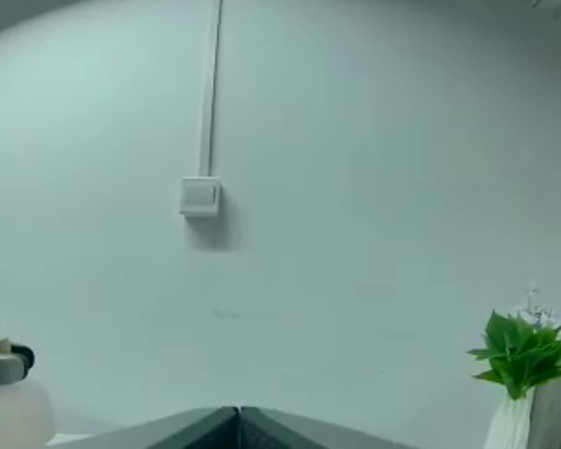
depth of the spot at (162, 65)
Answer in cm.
72.8cm, roughly.
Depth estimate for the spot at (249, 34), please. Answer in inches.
Looks like 30.4in.
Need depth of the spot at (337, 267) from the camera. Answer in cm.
I'd say 63.3cm.
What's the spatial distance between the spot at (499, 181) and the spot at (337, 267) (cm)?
Looks like 57.3cm.
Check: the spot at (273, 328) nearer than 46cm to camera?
no
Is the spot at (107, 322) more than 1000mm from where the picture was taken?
no
